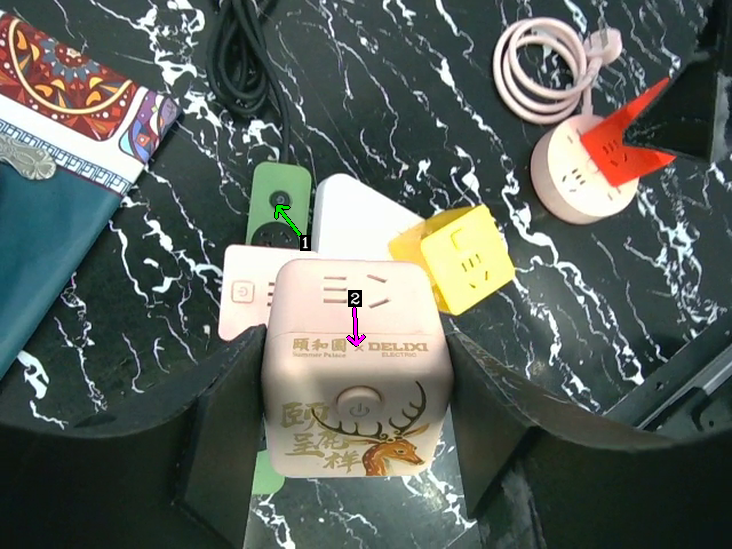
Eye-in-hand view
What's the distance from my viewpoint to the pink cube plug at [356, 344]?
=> The z-distance from the camera to the pink cube plug at [356, 344] is 12.8cm.
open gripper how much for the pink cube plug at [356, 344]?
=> The real width of the pink cube plug at [356, 344] is roughly 5.4cm.
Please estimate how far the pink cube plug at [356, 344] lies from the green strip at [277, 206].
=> Going straight from the pink cube plug at [356, 344] to the green strip at [277, 206] covers 24.0cm.
